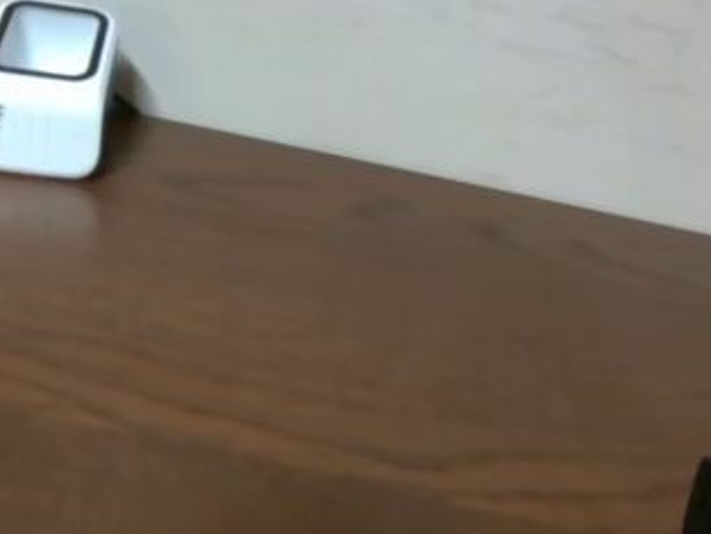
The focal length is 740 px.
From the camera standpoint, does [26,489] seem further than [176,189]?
No

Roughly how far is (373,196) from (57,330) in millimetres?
266

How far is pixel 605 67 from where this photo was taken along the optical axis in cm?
55.6

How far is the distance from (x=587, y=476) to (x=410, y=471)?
0.084m

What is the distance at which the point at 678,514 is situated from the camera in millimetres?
336

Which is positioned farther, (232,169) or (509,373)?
(232,169)

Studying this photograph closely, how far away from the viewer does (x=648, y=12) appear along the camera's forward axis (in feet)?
1.758

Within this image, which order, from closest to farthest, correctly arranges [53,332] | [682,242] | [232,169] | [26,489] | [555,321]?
[26,489] < [53,332] < [555,321] < [232,169] < [682,242]

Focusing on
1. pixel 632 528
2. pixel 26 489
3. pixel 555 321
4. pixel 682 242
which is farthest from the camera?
pixel 682 242

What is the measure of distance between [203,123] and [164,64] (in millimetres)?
56

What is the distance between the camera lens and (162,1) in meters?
0.547

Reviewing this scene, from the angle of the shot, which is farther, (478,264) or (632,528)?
(478,264)

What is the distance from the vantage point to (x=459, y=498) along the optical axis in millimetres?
318

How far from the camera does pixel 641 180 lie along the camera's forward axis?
0.599 metres

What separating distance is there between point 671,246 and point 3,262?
471mm

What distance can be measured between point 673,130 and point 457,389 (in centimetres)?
32.1

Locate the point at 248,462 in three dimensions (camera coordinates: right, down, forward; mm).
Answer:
(-46, 83, 310)

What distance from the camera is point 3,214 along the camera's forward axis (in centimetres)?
43.1

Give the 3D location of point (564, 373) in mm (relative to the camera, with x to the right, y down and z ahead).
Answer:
(113, 58, 410)

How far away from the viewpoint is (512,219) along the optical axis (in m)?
0.562

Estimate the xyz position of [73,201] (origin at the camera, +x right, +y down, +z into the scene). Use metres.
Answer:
(-0.180, -0.042, 0.460)

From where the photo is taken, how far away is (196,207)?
0.482 metres
